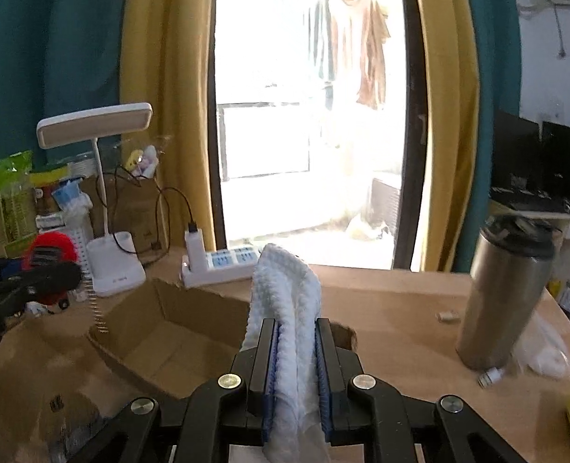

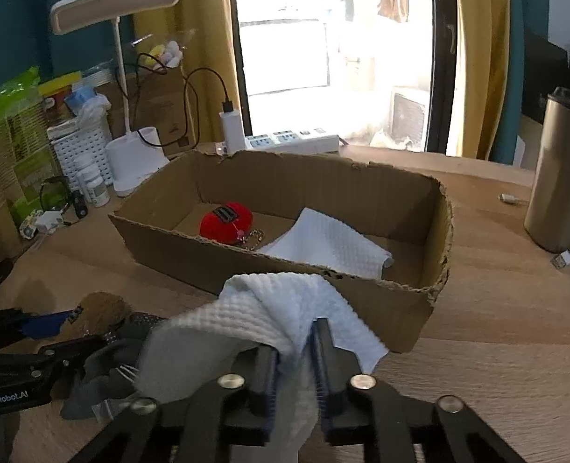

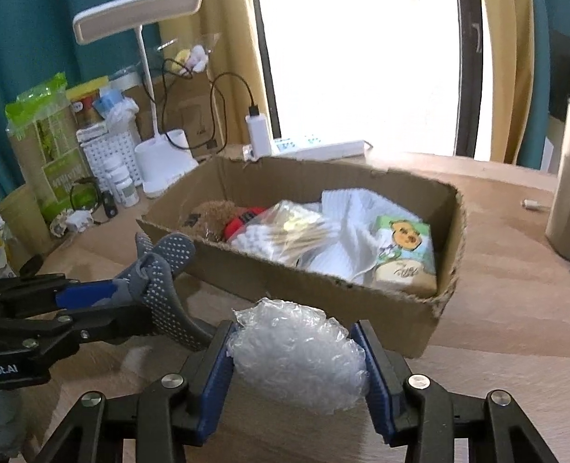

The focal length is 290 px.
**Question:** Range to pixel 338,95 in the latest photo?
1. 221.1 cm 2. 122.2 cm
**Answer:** 2. 122.2 cm

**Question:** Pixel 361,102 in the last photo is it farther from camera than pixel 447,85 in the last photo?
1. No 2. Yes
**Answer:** 2. Yes

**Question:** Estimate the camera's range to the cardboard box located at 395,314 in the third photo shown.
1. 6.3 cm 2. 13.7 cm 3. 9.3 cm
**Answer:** 2. 13.7 cm

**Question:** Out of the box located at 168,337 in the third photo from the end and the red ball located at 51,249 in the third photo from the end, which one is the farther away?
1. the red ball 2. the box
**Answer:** 2. the box

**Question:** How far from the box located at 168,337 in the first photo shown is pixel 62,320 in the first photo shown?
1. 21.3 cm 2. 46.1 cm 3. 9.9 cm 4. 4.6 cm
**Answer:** 1. 21.3 cm

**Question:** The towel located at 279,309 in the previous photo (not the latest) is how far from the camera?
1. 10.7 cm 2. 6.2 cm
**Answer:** 1. 10.7 cm

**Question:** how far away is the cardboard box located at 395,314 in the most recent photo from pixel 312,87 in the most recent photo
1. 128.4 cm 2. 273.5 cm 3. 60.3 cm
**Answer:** 1. 128.4 cm

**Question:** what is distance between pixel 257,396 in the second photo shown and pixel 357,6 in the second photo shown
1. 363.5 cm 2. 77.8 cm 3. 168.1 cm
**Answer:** 3. 168.1 cm

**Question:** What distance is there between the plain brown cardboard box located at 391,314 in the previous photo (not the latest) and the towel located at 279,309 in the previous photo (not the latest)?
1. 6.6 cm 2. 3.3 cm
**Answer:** 1. 6.6 cm

